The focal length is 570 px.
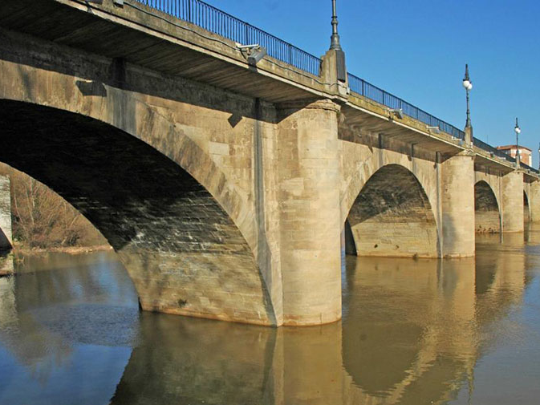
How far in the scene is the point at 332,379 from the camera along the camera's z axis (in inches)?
464

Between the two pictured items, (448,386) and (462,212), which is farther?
(462,212)

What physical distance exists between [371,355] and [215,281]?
4.58 m

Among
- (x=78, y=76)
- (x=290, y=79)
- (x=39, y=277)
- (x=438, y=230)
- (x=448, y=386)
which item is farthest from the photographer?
(x=438, y=230)

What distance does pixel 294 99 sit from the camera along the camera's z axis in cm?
1500

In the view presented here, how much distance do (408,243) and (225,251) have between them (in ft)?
61.2

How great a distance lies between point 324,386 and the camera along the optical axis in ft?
37.5

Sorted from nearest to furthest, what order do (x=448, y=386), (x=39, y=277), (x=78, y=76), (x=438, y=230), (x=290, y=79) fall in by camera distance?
(x=78, y=76) → (x=448, y=386) → (x=290, y=79) → (x=39, y=277) → (x=438, y=230)

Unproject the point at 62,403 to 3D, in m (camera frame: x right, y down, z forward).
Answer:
(-3.79, 3.67, 10.41)

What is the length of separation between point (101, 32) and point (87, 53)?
809mm

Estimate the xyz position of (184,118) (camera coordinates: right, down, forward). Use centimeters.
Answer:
(-180, -179, 1211)

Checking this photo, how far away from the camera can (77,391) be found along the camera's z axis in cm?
1107

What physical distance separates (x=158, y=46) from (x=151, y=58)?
2.15 ft

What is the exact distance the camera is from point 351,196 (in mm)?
19457

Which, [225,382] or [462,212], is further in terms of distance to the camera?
[462,212]

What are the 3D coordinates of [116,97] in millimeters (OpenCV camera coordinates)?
(-2718, -1865, 10121)

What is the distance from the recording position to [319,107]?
50.3 ft

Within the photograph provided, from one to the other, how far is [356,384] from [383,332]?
4.12 metres

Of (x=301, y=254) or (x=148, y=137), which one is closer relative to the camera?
(x=148, y=137)

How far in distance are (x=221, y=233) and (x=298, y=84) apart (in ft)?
13.4

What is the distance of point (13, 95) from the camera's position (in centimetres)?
805

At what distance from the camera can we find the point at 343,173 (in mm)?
19128

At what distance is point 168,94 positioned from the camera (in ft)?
38.0
